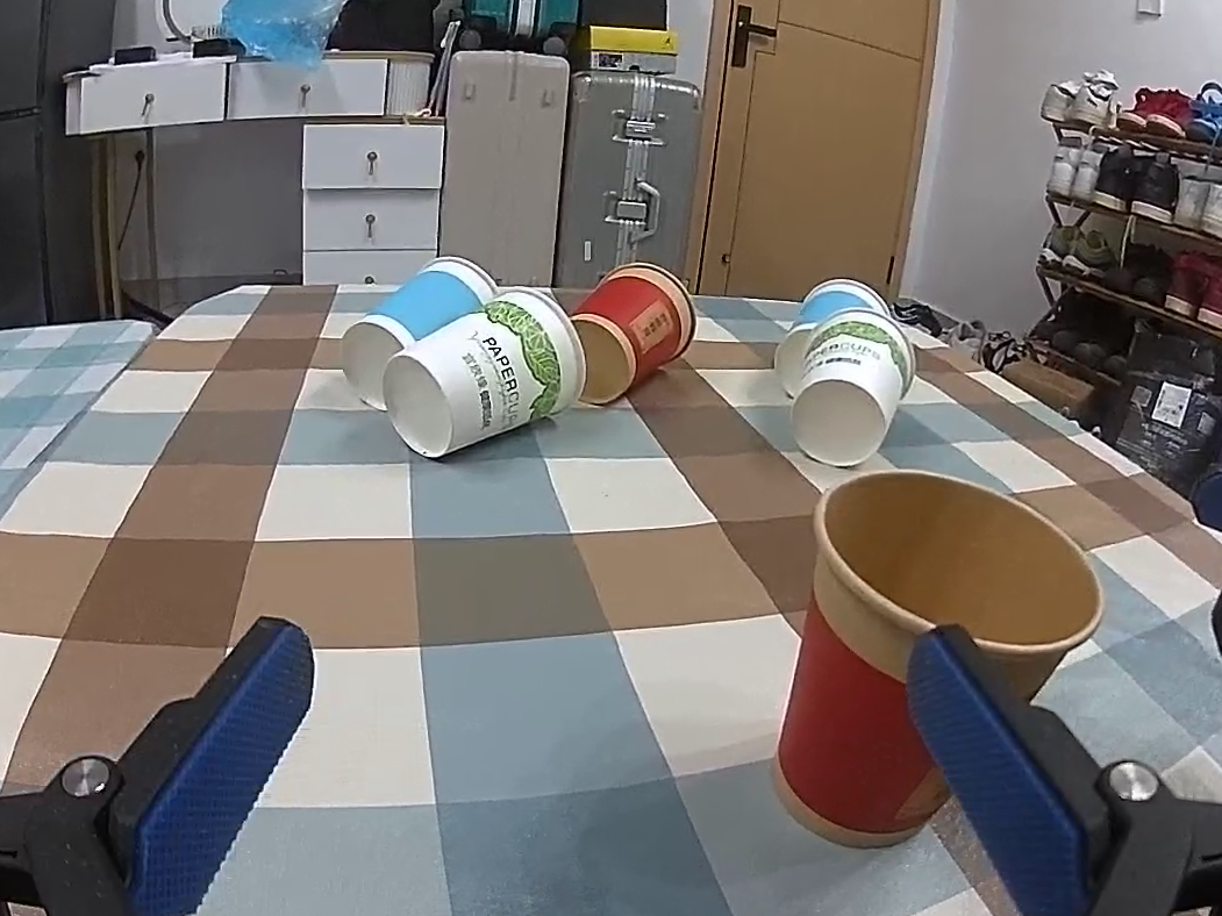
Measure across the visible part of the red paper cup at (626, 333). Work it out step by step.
True size ~ 6.8 cm
Edges: (595, 289), (652, 371)
Apparent size = sqrt((652 - 595)**2 + (371 - 289)**2) = 100 px
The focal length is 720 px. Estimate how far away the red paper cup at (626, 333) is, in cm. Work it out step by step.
Depth = focal length * true size / apparent size = 720 * 6.8 / 100 = 49.0 cm
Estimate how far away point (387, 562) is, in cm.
28.5
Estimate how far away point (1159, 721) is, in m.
0.210
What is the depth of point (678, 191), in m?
1.853
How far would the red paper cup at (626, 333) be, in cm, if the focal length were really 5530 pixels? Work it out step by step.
Depth = focal length * true size / apparent size = 5530 * 6.8 / 100 = 376.0 cm
